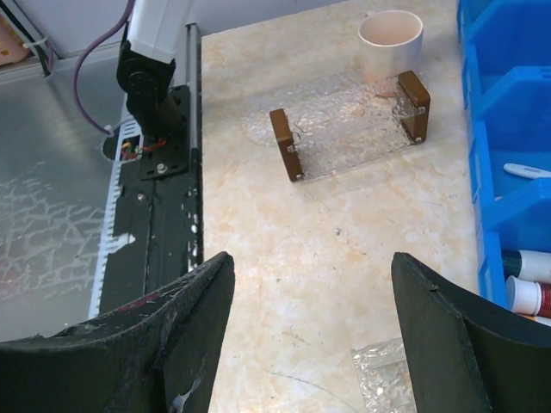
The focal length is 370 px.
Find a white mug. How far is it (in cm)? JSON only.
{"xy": [392, 27], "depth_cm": 53.2}
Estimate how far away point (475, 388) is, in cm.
7.3
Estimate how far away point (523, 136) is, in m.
0.45
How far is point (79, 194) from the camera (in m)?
0.53
